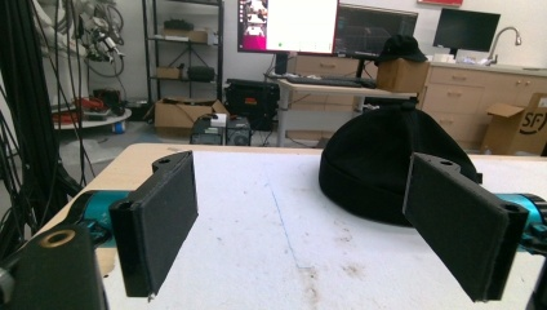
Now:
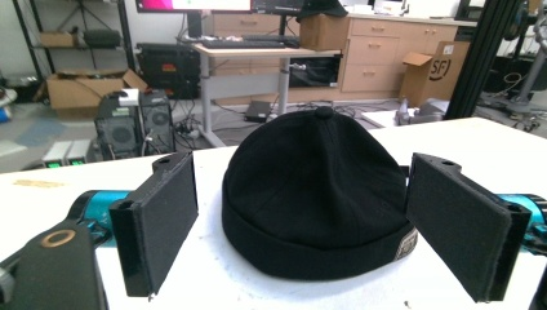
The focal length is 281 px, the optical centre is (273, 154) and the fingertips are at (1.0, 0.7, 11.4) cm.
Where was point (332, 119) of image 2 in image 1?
[414, 111]
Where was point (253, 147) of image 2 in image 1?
[350, 128]
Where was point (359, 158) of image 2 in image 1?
[433, 145]
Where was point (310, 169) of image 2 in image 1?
[394, 146]
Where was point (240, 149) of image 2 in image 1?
[338, 131]
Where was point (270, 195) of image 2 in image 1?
[360, 160]
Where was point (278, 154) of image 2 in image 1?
[369, 133]
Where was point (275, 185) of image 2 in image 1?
[365, 154]
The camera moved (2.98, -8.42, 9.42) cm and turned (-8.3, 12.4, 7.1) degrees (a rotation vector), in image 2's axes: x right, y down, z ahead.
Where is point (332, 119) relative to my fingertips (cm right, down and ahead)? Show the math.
Match in image 1: (414, 111)
Lens distortion: small
Corrected for the turn = (414, 111) rotated by (8.3, -12.4, -7.1) degrees = (340, 60)
Parallax in y = 60 − 119 = -59 px
Pixels from centre = 60 − 154 = -94 px
Depth = (focal length × move down − pixels from centre × move ahead) ÷ parallax = (281 × (-8.42) − (-94) × 9.42) ÷ (-59) = (-2366.02 − (-885.48)) ÷ (-59) = -1480.54 ÷ (-59) = 25.1 cm
Right of the camera = (x − centre x) × depth ÷ focal length = (332 − 273) × 25.1 ÷ 281 = 5.3 cm
Down from the camera = (y − centre y) × depth ÷ focal length = (119 − 154) × 25.1 ÷ 281 = -3.1 cm
Offset = (right, down, depth) − fingertips = (5.3, -3.1, 25.1) − (1.0, 0.7, 11.4) = (4.3, -3.8, 13.7) cm
Would closing now pinch that exact spot? no
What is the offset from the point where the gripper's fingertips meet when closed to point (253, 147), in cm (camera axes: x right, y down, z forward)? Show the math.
Match in image 1: (350, 128)
Lens distortion: small
Corrected for the turn = (350, 128) rotated by (8.3, -12.4, -7.1) degrees = (282, 82)
Parallax in y = 82 − 147 = -65 px
Pixels from centre = 82 − 154 = -72 px
Depth = (focal length × move down − pixels from centre × move ahead) ÷ parallax = (281 × (-8.42) − (-72) × 9.42) ÷ (-65) = (-2366.02 − (-678.24)) ÷ (-65) = -1687.78 ÷ (-65) = 26.0 cm
Right of the camera = (x − centre x) × depth ÷ focal length = (253 − 273) × 26.0 ÷ 281 = -1.9 cm
Down from the camera = (y − centre y) × depth ÷ focal length = (147 − 154) × 26.0 ÷ 281 = -0.6 cm
Offset = (right, down, depth) − fingertips = (-1.9, -0.6, 26.0) − (1.0, 0.7, 11.4) = (-2.9, -1.3, 14.6) cm
Would closing now pinch that exact spot? no
